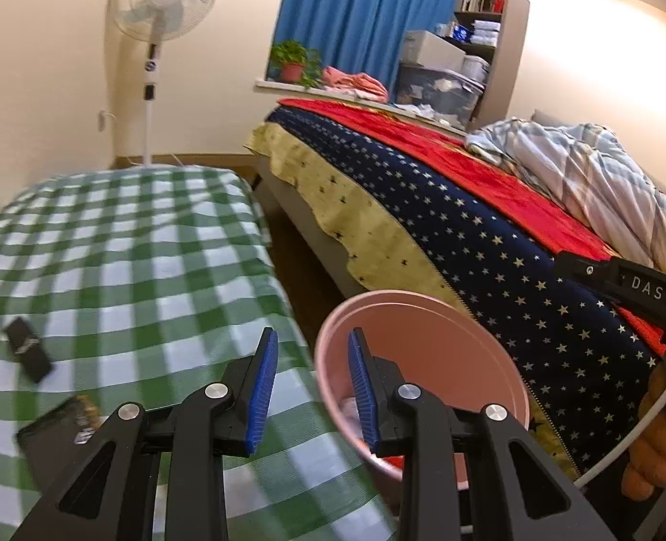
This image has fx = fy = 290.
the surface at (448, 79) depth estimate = 175.0 centimetres
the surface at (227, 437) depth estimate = 6.2 centimetres
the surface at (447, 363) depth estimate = 36.6 centimetres
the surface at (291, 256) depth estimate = 94.8 centimetres
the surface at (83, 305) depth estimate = 19.8 centimetres
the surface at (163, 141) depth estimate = 119.4 centimetres
